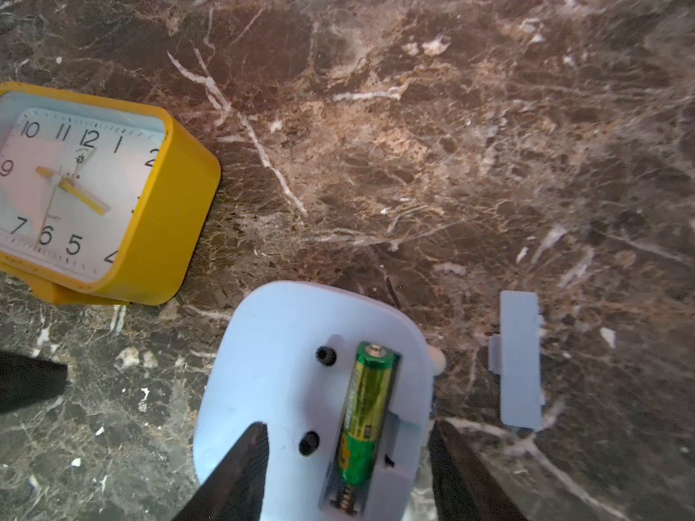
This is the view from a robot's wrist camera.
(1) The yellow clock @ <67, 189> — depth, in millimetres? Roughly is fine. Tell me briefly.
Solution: I'd estimate 165 millimeters.
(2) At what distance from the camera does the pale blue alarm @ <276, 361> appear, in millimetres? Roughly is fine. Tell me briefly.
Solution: 109 millimeters, roughly.
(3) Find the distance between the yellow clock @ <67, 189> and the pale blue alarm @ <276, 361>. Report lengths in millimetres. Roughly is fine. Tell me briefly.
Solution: About 161 millimeters, straight-line.
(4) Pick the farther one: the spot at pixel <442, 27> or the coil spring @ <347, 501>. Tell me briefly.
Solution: The spot at pixel <442, 27>.
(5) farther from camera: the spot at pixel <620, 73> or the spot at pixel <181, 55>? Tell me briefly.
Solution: The spot at pixel <181, 55>, I'd say.
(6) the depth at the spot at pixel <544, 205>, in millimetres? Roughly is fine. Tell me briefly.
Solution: 153 millimeters, roughly.
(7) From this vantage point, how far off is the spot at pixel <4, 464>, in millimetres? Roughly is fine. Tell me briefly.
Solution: Approximately 170 millimeters.
